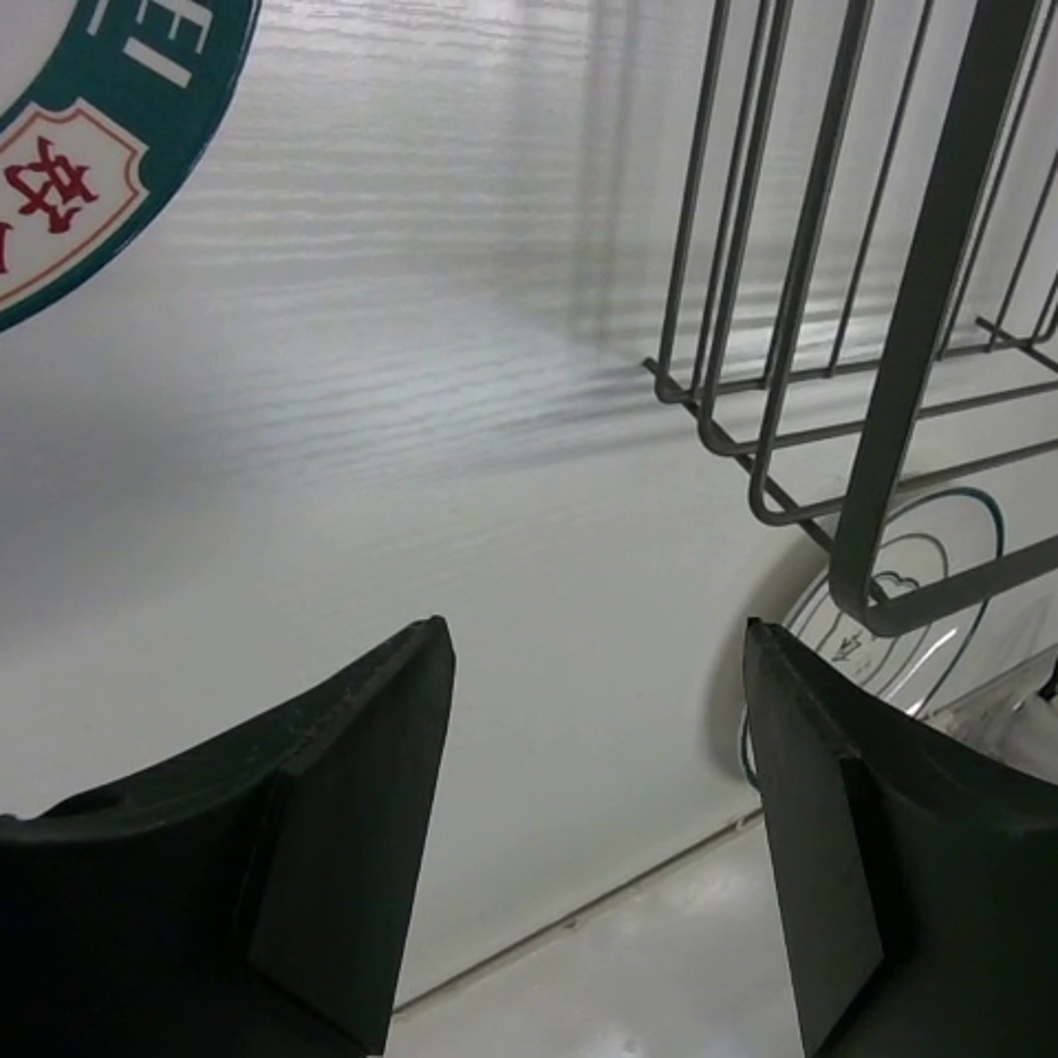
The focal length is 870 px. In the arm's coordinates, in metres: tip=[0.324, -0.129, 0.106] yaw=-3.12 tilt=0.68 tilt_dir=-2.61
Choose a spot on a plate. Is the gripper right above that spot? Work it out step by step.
Plate: pixel (67, 111)
Going straight down, the gripper lands at: (368, 429)
Gap right in the picture ≈ -0.045 m
Gap up in the picture ≈ 0.078 m
Picture right, in the arm's axes = (cos(yaw), sin(yaw)) = (cos(-3.12), sin(-3.12)) = (-1.000, -0.022)
Picture up, in the arm's axes = (-sin(yaw), cos(yaw)) = (0.022, -1.000)
Move = gap right * picture right + gap up * picture up = -0.045 * (-1.000, -0.022) + 0.078 * (0.022, -1.000) = (0.047, -0.077) m
Target = tip + move = (0.324, -0.129) + (0.047, -0.077) = (0.371, -0.206) m
Length of the move = sqrt(0.047^2 + (-0.077)^2) = 0.090 m
Lined up (within 0.02 m)? 0.090 >= 0.02, so no
